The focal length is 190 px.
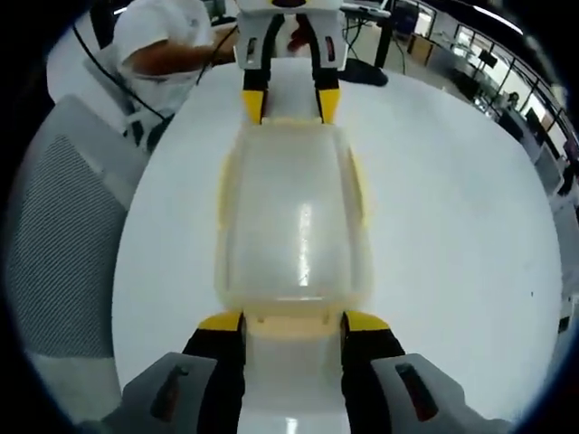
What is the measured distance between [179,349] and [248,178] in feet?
0.527

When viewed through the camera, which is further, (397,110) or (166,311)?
(397,110)

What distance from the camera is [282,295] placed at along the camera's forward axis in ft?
0.420

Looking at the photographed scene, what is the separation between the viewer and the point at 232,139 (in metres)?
0.187

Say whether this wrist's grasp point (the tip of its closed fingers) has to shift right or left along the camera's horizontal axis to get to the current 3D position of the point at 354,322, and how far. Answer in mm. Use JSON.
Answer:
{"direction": "right", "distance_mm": 22}

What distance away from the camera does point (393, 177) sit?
0.168m

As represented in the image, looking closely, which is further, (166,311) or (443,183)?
(443,183)

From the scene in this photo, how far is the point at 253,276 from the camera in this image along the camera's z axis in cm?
13.3

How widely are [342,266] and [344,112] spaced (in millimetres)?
188

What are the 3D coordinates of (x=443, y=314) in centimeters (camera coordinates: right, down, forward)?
(13.4, 8.1, 11.6)

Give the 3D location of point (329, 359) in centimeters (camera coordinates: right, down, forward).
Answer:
(2.6, 9.7, 11.0)

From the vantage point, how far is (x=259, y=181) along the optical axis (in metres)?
0.165

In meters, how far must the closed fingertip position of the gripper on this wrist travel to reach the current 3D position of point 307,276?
0.018

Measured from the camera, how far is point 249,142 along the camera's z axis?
0.185 m

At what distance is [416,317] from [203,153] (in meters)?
0.257

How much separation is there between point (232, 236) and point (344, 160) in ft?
0.407

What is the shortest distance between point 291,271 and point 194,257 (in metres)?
0.078

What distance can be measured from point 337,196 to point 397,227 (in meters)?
0.059

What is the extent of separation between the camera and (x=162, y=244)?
0.142 meters

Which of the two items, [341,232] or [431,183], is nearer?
[341,232]

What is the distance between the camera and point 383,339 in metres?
0.070

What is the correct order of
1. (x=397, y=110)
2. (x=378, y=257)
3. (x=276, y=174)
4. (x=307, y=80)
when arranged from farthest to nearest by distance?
(x=307, y=80), (x=397, y=110), (x=276, y=174), (x=378, y=257)

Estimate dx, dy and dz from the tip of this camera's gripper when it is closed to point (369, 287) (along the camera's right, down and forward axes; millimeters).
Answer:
(46, -7, 2)

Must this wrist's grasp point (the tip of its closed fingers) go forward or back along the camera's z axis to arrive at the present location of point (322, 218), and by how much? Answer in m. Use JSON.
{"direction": "forward", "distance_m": 0.023}

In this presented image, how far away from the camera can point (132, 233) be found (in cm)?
14.6

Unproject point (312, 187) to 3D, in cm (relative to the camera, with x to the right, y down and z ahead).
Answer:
(1.7, -3.0, 16.2)

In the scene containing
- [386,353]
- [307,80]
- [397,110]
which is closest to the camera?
[386,353]
